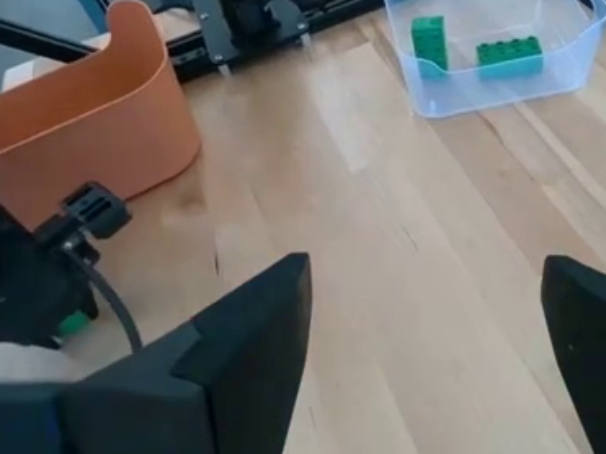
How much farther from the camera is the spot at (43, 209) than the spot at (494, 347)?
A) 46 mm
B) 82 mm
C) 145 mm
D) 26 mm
C)

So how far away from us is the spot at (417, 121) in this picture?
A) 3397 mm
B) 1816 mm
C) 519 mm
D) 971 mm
C)

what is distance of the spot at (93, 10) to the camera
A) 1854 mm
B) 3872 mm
A)

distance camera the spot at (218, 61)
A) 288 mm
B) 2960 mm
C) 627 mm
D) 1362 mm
C)

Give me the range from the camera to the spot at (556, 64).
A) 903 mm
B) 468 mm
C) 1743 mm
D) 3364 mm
B)

